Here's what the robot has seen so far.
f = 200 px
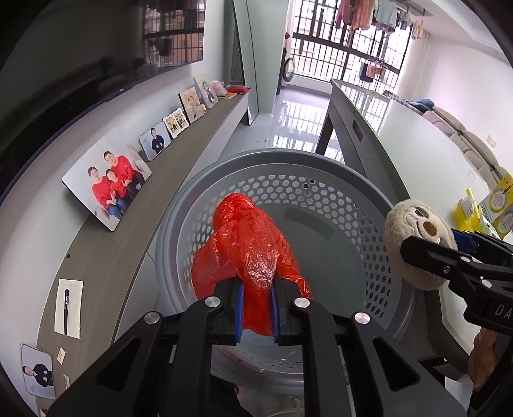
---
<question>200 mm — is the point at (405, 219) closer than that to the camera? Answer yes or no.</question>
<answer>Yes.</answer>
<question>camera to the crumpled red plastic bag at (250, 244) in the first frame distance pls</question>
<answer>107 mm.</answer>
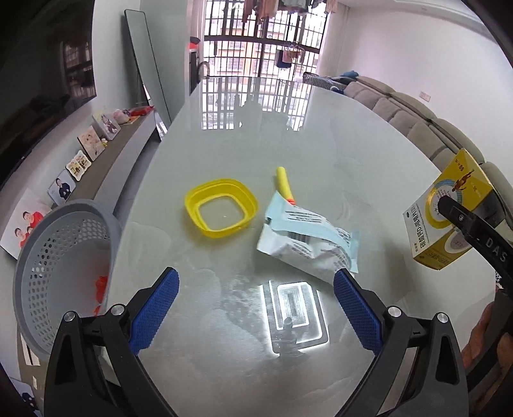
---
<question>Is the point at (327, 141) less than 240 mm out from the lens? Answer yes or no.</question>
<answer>No.</answer>
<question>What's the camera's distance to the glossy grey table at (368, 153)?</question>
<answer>384 mm.</answer>
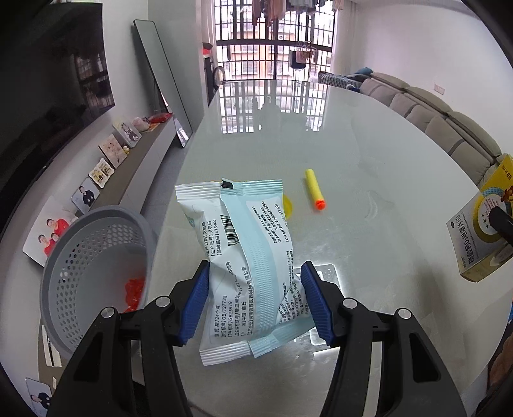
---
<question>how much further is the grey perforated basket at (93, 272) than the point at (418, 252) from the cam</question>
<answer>100 mm.</answer>
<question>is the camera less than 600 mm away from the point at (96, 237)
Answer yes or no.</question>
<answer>Yes.</answer>
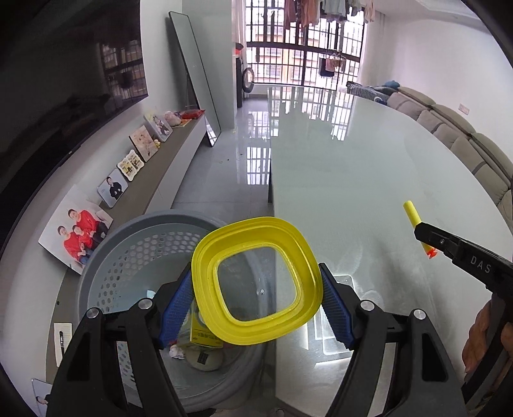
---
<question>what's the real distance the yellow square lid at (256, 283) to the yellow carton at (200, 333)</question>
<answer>186 mm.</answer>
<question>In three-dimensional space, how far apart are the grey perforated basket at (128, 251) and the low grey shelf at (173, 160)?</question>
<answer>887 mm.</answer>
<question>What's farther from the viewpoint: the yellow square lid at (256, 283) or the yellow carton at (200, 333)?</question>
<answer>The yellow carton.</answer>
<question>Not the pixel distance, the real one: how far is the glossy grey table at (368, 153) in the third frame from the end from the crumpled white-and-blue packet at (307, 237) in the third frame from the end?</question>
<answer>346 mm.</answer>
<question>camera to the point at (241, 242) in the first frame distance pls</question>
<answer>108 mm.</answer>
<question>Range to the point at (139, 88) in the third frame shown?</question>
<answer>1295 mm.</answer>
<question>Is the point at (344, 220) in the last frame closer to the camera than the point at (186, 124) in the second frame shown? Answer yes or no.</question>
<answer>Yes.</answer>
